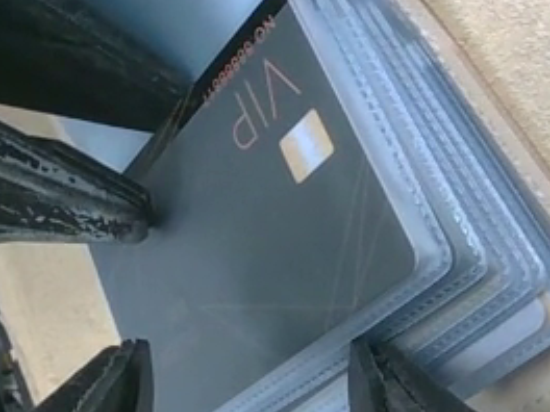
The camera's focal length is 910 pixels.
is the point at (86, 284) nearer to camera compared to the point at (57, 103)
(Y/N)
N
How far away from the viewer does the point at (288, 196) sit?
15.6 cm
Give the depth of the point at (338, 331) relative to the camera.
15.1 cm
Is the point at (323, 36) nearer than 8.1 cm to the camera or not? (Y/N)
N
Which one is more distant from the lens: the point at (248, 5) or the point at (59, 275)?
The point at (59, 275)
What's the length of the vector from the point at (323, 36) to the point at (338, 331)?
4.9 cm
